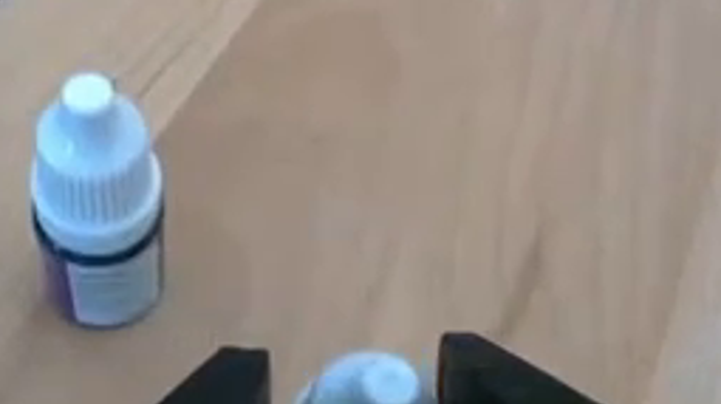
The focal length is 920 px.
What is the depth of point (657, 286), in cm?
15.9
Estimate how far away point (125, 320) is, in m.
0.145
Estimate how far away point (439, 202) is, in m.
0.164
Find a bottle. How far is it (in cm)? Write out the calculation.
Pixel: (97, 168)
Opposite edges: (32, 200), (162, 200)
Apparent size = 162 - 32 = 130 px
Actual size ≈ 1.7 cm
Distance from the camera = focal length × actual size / apparent size = 920 × 1.7 / 130 = 12.0 cm
